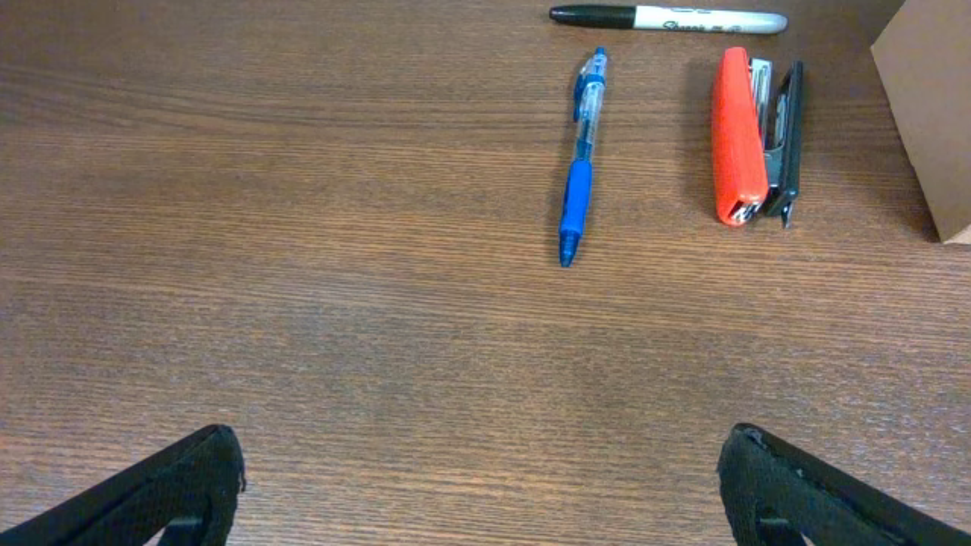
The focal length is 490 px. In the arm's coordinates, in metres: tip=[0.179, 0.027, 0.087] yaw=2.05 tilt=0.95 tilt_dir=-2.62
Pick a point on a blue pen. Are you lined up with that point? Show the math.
Blue pen: at (592, 81)
Going straight down, the gripper lands at: (498, 491)
Offset right in the image ≈ 0.053 m
Offset up in the image ≈ 0.204 m
Image right, in the arm's axes = (cos(yaw), sin(yaw)) = (cos(2.05), sin(2.05)) = (-0.461, 0.887)
Image up, in the arm's axes = (-sin(yaw), cos(yaw)) = (-0.887, -0.461)
Move = offset right * image right + offset up * image up = 0.053 * (-0.461, 0.887) + 0.204 * (-0.887, -0.461) = (-0.205, -0.047) m
Goal = tip + move = (0.179, 0.027) + (-0.205, -0.047) = (-0.026, -0.020) m
Distance to move = sqrt((-0.205)^2 + (-0.047)^2) = 0.210 m
Lined up (within 0.02 m)? 0.210 >= 0.02, so no
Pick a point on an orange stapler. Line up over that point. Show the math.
Orange stapler: at (756, 144)
Going straight down, the gripper lands at: (498, 491)
Offset right in the image ≈ 0.121 m
Offset up in the image ≈ 0.144 m
Image right, in the arm's axes = (cos(yaw), sin(yaw)) = (cos(2.05), sin(2.05)) = (-0.461, 0.887)
Image up, in the arm's axes = (-sin(yaw), cos(yaw)) = (-0.887, -0.461)
Move = offset right * image right + offset up * image up = 0.121 * (-0.461, 0.887) + 0.144 * (-0.887, -0.461) = (-0.184, 0.041) m
Goal = tip + move = (0.179, 0.027) + (-0.184, 0.041) = (-0.005, 0.068) m
Distance to move = sqrt((-0.184)^2 + 0.041^2) = 0.189 m
Lined up to begin with (within 0.02 m)? 0.189 >= 0.02, so no
